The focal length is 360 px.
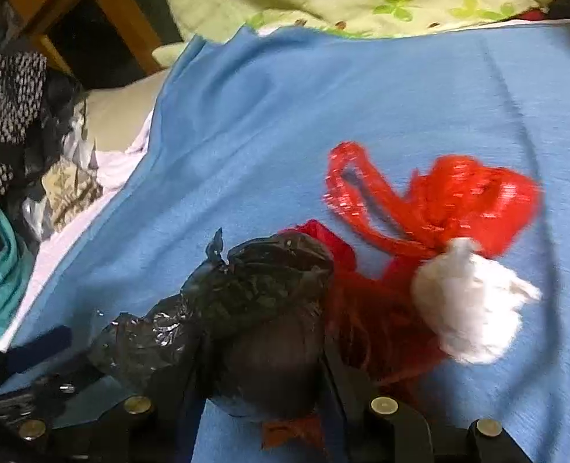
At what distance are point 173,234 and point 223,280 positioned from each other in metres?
0.222

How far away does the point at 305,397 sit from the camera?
4.05 inches

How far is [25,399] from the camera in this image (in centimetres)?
11.7

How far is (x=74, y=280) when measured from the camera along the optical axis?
36.3 cm

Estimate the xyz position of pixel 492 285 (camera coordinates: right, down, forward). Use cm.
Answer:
(8.3, 2.1, 12.4)

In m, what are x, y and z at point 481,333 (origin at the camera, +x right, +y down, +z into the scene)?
(0.080, 0.040, 0.125)

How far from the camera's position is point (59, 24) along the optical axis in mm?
749

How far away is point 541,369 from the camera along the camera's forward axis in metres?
0.119

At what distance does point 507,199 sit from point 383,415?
0.420 ft

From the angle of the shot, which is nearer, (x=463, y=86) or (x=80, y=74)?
(x=463, y=86)

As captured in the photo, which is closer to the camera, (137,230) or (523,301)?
(523,301)

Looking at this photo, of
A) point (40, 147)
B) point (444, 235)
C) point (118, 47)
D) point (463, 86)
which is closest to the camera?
point (444, 235)

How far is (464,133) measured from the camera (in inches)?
10.03

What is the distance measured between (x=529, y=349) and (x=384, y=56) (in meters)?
0.419

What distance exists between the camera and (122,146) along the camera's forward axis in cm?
63.4

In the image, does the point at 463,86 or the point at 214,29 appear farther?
the point at 214,29

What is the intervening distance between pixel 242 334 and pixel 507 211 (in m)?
0.135

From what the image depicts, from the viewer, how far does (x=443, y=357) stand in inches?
5.66

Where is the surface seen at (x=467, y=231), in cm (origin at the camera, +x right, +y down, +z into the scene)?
(8.9, -0.1, 15.8)

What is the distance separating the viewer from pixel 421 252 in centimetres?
17.7

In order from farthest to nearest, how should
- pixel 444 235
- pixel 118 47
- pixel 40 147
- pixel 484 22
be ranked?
pixel 118 47, pixel 40 147, pixel 484 22, pixel 444 235

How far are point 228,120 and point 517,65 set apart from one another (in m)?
0.371
